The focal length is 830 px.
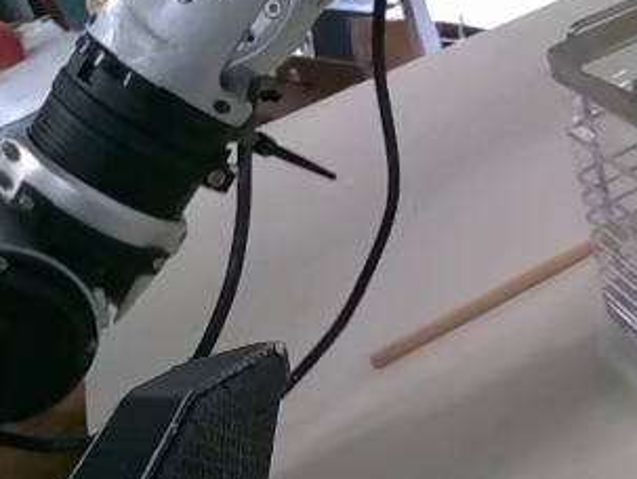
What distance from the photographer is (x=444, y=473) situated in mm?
334

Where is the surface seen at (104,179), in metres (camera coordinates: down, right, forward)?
(-0.019, -0.070, 0.293)

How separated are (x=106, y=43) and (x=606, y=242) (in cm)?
20.5

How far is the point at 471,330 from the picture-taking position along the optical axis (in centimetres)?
40.8

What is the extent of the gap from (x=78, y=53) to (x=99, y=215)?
0.05m

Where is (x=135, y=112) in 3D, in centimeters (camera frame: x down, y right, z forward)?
(-4.1, -5.8, 28.6)

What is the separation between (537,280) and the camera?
1.388ft

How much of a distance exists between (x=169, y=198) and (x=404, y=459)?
147 mm

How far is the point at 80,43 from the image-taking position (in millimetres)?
296

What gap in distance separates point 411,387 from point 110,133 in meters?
0.18

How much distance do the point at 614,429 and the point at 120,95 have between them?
0.729 feet

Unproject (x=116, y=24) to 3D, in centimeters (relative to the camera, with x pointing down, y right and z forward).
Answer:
(-6.8, -6.3, 28.4)

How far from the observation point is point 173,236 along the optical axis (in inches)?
12.53

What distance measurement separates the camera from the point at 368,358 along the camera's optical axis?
419 mm

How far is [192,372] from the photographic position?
0.09 meters

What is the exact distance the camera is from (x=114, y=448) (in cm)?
7.2

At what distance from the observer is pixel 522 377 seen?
36.7 centimetres

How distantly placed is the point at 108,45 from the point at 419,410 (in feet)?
0.65
